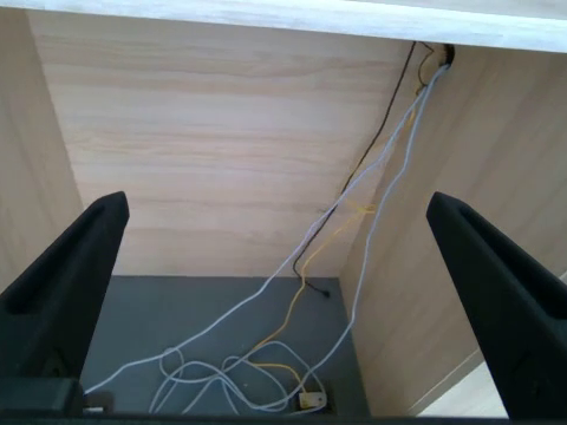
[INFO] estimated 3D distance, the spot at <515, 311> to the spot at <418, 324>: 30.6 inches
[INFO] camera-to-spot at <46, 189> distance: 28.6 inches
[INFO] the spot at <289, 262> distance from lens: 46.2 inches
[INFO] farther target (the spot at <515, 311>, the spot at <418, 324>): the spot at <418, 324>
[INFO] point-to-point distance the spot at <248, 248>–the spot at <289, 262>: 5.6 inches
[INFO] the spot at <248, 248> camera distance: 43.9 inches
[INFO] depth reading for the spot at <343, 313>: 45.3 inches
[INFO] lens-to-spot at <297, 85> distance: 30.9 inches
